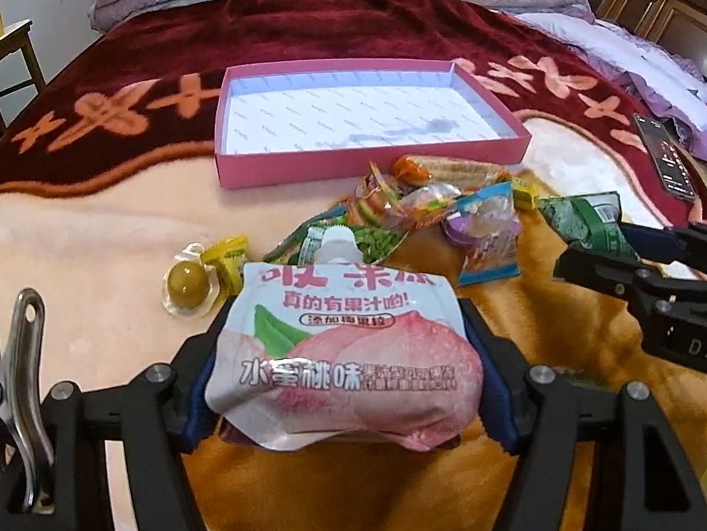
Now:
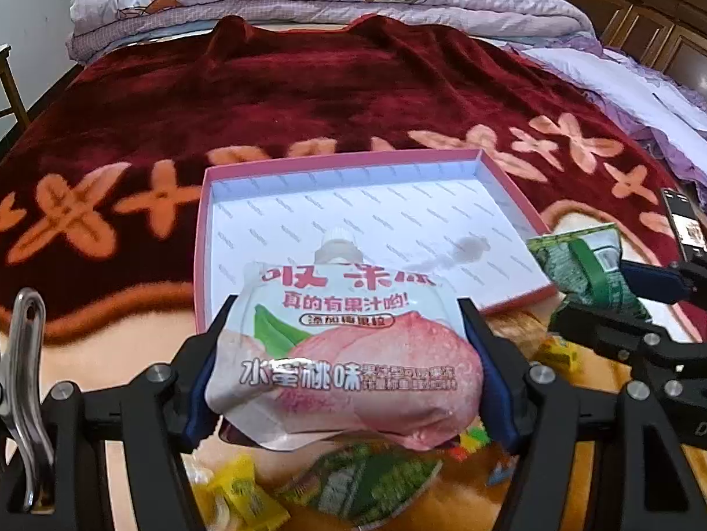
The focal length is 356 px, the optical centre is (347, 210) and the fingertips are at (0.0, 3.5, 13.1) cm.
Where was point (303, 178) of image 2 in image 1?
[305, 79]
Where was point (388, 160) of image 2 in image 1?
[375, 66]
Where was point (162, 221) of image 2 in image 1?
[189, 109]
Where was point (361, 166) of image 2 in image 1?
[353, 70]
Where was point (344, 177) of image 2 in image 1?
[338, 79]
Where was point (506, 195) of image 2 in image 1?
[477, 95]
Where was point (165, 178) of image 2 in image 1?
[191, 85]
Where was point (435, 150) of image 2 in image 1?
[416, 62]
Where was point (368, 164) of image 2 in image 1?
[359, 69]
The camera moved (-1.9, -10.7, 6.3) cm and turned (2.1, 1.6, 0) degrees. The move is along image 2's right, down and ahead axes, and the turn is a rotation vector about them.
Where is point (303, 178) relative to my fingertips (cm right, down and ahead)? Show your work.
Match in image 1: (305, 79)
Lens distortion: too large to triangulate
Depth ~ 32.7 cm
Right of the camera = (x - centre x) * depth / focal length = (303 - 347) * 32.7 / 356 = -4.0 cm
Down from the camera = (y - centre y) * depth / focal length = (178 - 210) * 32.7 / 356 = -2.9 cm
Offset = (right, down, depth) - fingertips = (-4.0, -2.9, 32.7) - (0.0, 3.5, 13.1) = (-4.0, -6.4, 19.6) cm
If I closed now, would that point be between the fingertips? no
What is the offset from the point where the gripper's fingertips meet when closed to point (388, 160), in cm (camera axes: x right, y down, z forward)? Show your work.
Match in image 1: (375, 66)
Lens distortion: too large to triangulate
Depth ~ 34.0 cm
Right of the camera = (x - centre x) * depth / focal length = (388 - 347) * 34.0 / 356 = 3.9 cm
Down from the camera = (y - centre y) * depth / focal length = (160 - 210) * 34.0 / 356 = -4.8 cm
Offset = (right, down, depth) - fingertips = (3.9, -4.8, 34.0) - (0.0, 3.5, 13.1) = (3.9, -8.3, 20.9) cm
If I closed now, would that point be between the fingertips? no
